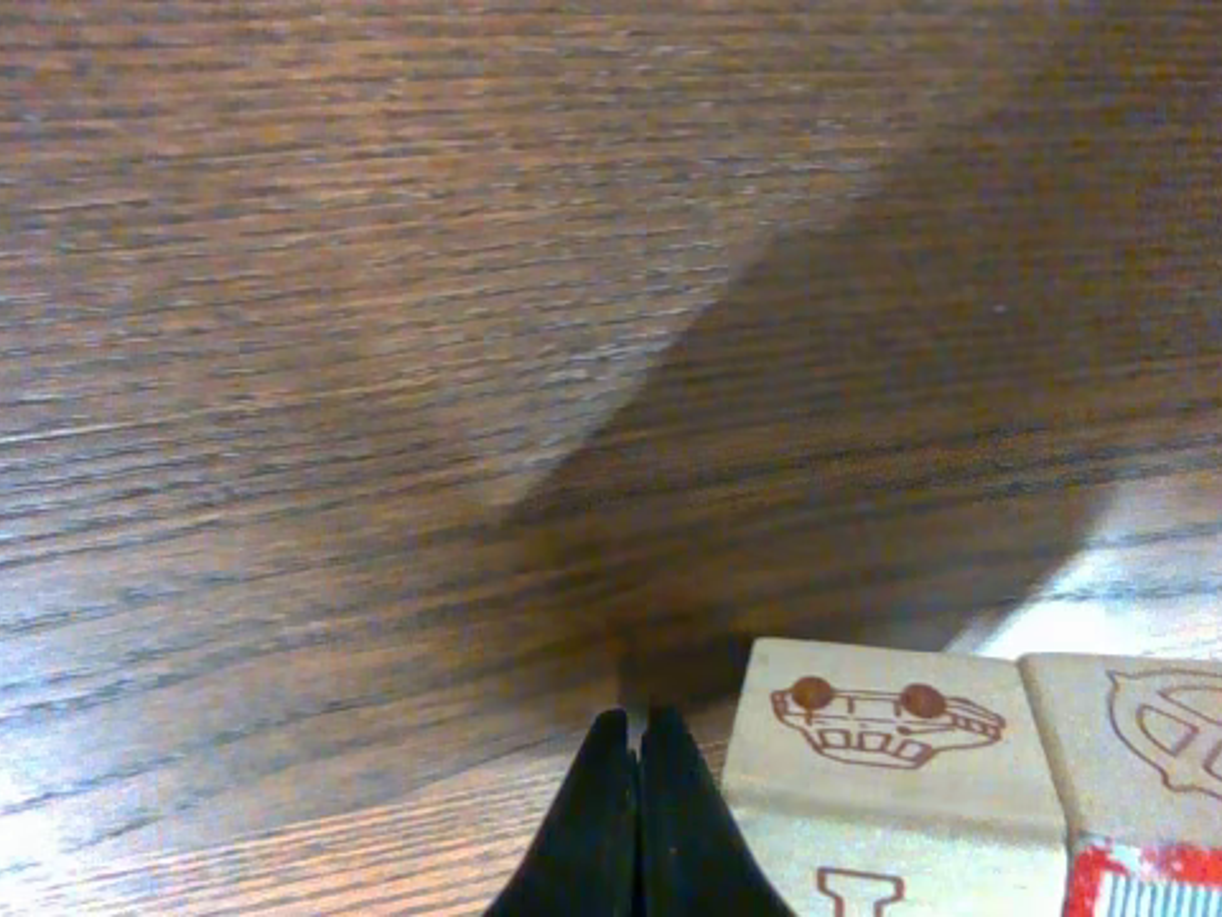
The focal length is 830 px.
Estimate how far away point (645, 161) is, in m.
0.087
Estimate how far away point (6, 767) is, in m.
0.084
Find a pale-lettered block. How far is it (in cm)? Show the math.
Location: (887, 785)
Edge pixels: (724, 778), (1050, 778)
Span in the image = 1050 - 724 = 326 px
Actual span ≈ 3.1 cm
Distance = focal length × actual span / span in the image = 830 × 3.1 / 326 = 7.9 cm
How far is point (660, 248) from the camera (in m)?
0.090
